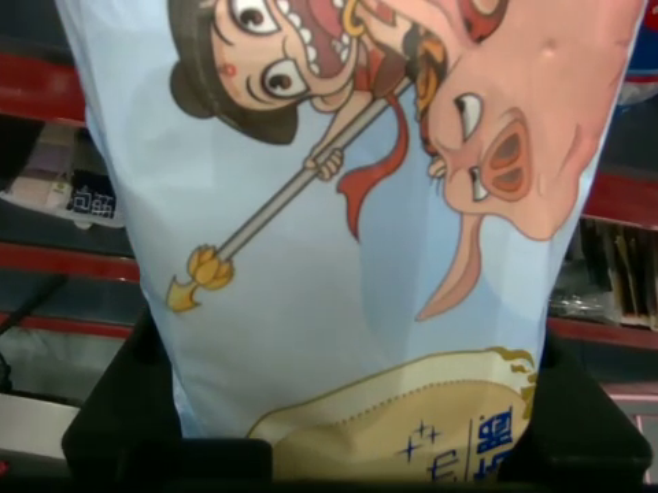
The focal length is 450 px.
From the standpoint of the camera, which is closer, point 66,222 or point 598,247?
point 66,222

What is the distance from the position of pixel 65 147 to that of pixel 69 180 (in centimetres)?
6.4

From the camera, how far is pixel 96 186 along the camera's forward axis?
590 mm

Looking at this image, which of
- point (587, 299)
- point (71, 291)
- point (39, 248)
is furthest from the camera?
point (71, 291)

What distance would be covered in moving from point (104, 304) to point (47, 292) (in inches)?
4.90

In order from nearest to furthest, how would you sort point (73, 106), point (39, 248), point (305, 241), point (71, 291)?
point (305, 241) < point (73, 106) < point (39, 248) < point (71, 291)

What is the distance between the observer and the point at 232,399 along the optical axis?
0.070 m

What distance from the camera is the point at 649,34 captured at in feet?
0.963

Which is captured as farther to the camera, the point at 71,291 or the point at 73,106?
the point at 71,291

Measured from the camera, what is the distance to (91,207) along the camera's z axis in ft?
1.931

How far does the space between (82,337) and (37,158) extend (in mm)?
532

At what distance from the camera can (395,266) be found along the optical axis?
6.5 centimetres

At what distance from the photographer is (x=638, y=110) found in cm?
37.2

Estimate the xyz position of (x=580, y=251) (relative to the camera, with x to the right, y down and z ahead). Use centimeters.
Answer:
(41.9, 0.8, 78.9)

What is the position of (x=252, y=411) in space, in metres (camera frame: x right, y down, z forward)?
(-0.012, 0.026, 0.070)

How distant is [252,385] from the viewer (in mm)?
69

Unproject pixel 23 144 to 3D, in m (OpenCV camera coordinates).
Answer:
(-0.456, -0.153, 0.629)

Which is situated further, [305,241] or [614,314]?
[614,314]

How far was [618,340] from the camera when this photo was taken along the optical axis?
859mm

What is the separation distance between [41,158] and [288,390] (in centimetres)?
69.5

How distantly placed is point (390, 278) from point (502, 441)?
0.115 ft

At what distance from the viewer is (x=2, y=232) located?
1.941ft

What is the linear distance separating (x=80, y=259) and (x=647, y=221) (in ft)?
2.179
